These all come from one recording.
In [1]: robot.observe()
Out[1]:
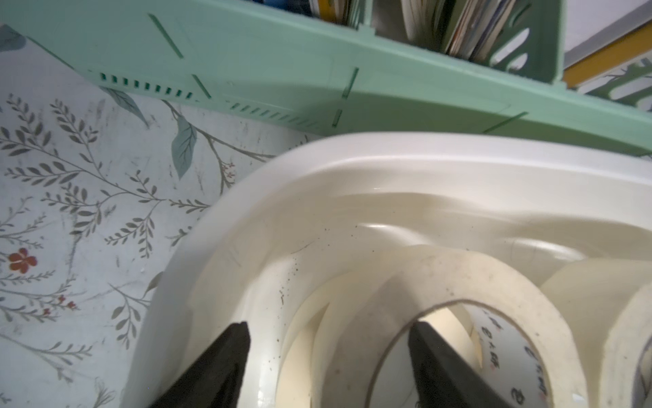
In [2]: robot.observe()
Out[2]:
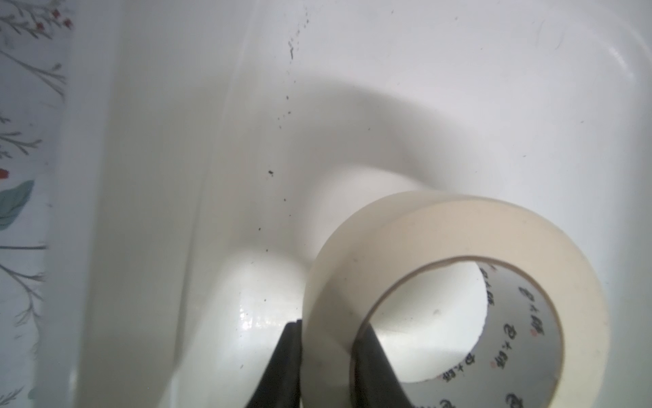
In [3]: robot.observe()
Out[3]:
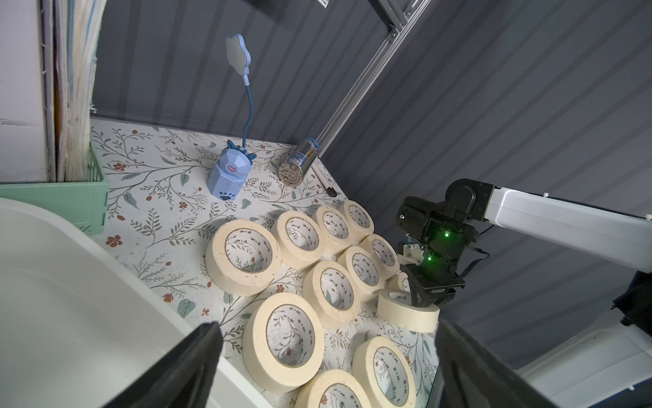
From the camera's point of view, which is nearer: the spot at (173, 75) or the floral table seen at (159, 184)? The floral table seen at (159, 184).
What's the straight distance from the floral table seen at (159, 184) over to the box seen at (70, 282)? 0.199 m.
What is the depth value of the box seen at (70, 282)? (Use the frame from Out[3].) 0.227 m.
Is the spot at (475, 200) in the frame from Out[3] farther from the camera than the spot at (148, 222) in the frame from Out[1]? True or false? True.
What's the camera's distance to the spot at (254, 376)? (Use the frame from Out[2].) 0.151 m.
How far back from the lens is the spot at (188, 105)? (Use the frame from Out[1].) 0.161 m.
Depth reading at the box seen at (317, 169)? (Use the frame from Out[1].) 0.076 m.
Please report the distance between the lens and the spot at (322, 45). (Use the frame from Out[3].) 0.610 m.
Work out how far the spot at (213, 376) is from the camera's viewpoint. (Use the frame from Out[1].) 0.068 m.
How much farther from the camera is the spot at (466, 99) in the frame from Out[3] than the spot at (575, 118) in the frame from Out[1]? 0.537 m.
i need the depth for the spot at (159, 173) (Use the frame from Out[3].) 0.407 m.
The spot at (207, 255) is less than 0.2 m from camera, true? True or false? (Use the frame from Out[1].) True.
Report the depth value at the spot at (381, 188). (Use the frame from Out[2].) 0.151 m.
